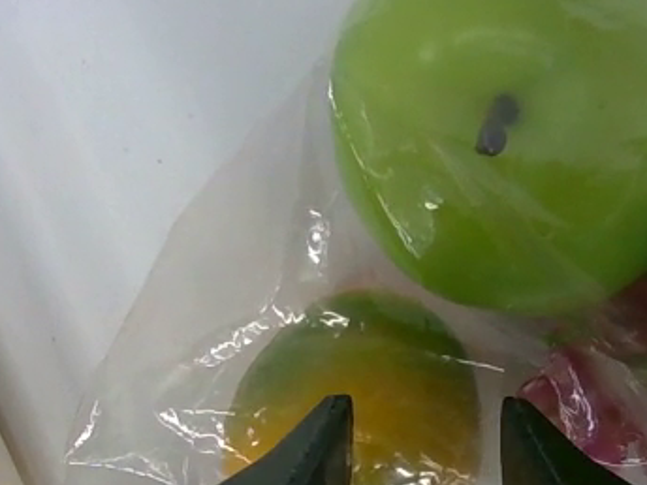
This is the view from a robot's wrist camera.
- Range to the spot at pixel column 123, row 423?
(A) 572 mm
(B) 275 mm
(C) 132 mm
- (B)
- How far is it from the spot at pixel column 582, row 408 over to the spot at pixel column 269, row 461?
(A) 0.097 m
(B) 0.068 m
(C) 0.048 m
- (A)
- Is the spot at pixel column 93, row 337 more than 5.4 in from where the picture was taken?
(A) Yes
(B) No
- (A)
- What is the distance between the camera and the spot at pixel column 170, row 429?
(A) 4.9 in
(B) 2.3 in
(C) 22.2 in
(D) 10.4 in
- (D)
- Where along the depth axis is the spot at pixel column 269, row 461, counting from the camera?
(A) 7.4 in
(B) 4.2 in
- (B)
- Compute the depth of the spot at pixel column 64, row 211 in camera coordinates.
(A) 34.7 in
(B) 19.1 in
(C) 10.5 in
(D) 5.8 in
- (C)
